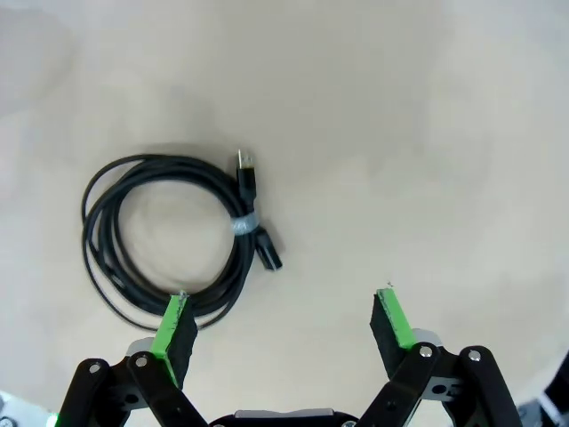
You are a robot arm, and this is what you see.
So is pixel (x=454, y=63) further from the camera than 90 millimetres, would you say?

yes

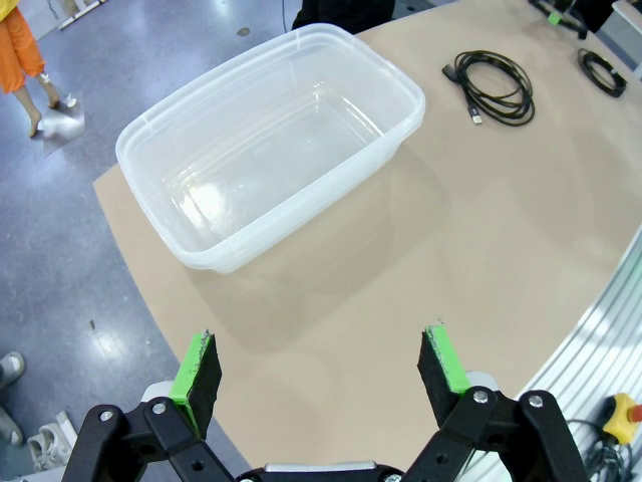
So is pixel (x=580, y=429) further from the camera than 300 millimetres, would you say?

yes

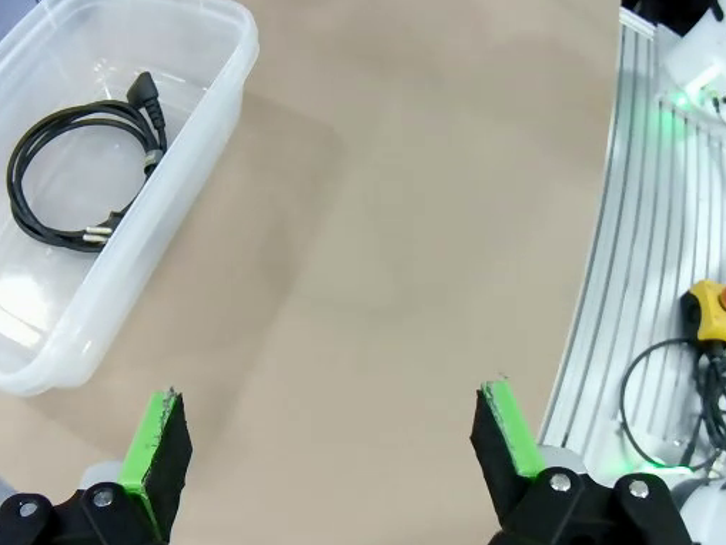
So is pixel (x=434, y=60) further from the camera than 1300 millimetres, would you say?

no

